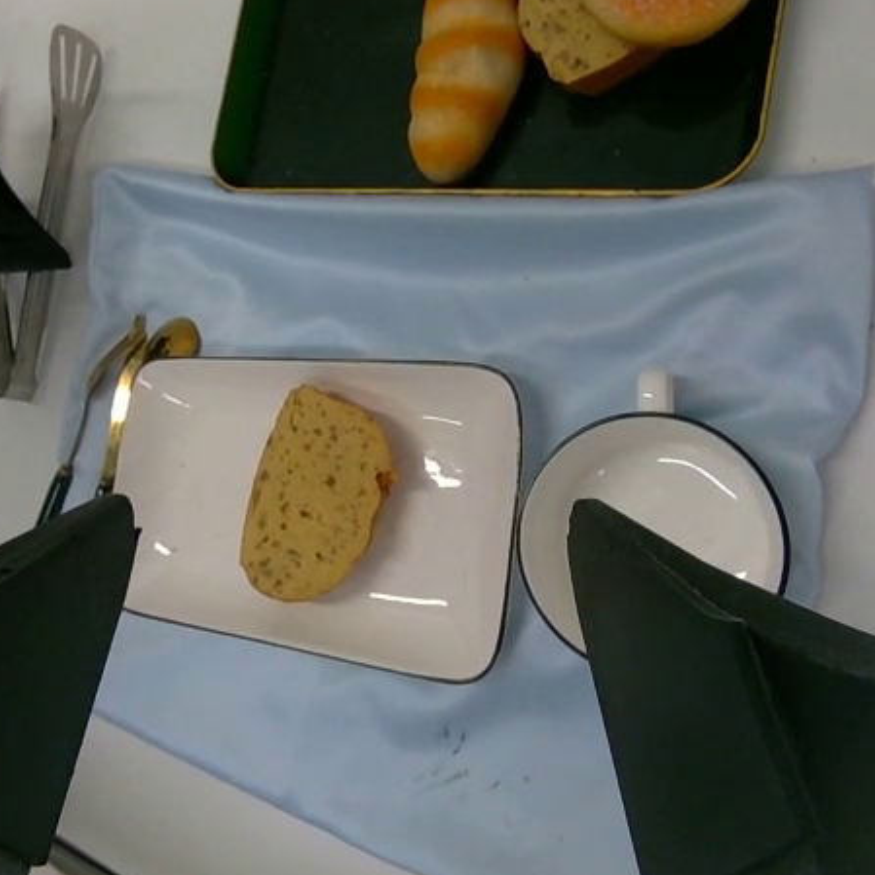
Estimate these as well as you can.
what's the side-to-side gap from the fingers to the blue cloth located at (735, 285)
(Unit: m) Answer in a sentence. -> The side-to-side move that centers the gripper on the blue cloth located at (735, 285) is 0.163 m right.
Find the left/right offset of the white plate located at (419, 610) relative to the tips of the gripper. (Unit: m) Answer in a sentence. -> The TCP must translate sideways to align with the white plate located at (419, 610), by 0.026 m right.
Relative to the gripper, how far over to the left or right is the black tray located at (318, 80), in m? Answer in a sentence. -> The arm's lateral step to align the jaws with the black tray located at (318, 80) is 0.034 m left.
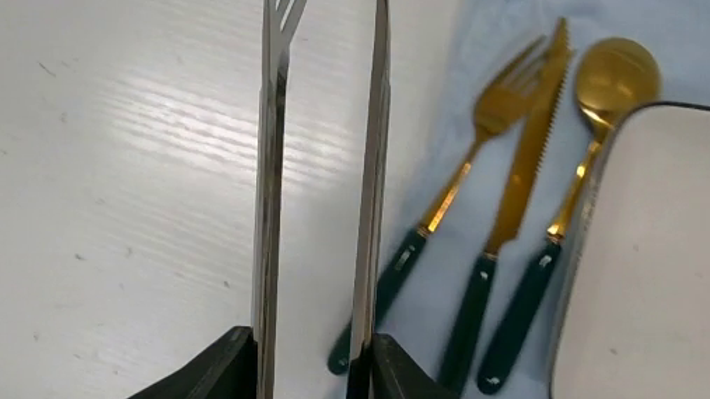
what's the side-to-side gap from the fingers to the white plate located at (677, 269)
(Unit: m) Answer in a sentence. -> The side-to-side move that centers the gripper on the white plate located at (677, 269) is 0.169 m right.
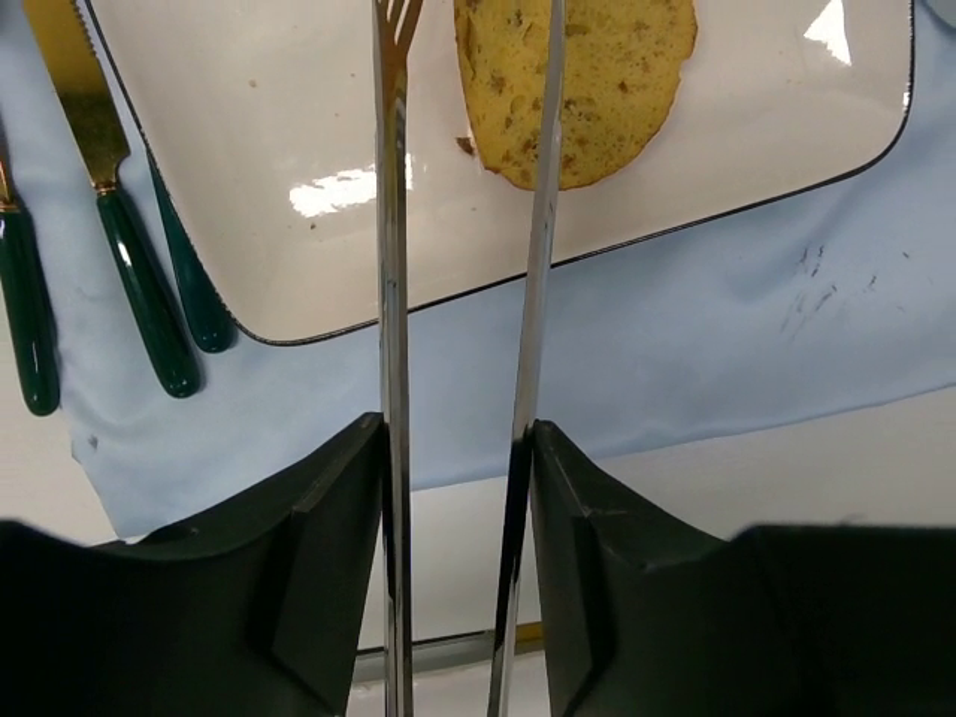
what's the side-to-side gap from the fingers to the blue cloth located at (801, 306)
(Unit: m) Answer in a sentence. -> The side-to-side move that centers the gripper on the blue cloth located at (801, 306) is 0.139 m right.
